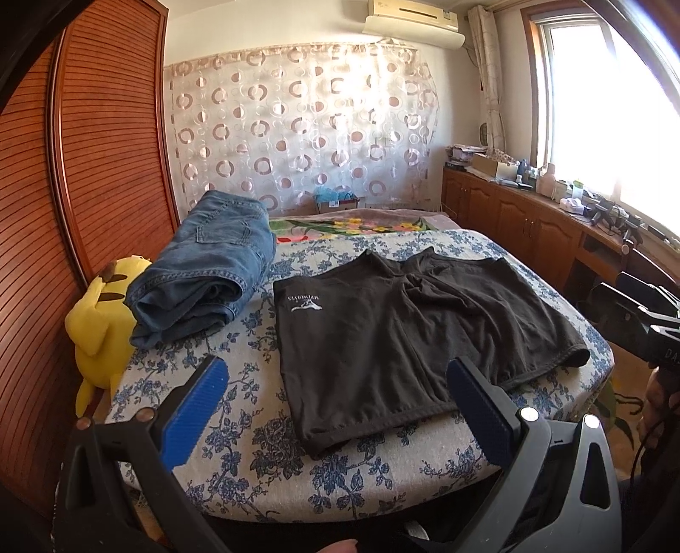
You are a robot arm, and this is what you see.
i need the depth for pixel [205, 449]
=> 0.6 feet.
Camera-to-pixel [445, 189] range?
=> 7.1 feet.
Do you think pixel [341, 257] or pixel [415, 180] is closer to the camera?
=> Pixel [341, 257].
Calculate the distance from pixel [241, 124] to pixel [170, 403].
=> 7.2 feet.
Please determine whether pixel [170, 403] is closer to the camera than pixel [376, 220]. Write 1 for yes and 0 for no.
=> 1
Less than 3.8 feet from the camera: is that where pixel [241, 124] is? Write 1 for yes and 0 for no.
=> 0
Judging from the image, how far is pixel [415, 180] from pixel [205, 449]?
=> 7.6 feet.
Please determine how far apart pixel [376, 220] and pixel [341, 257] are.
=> 3.4 feet.
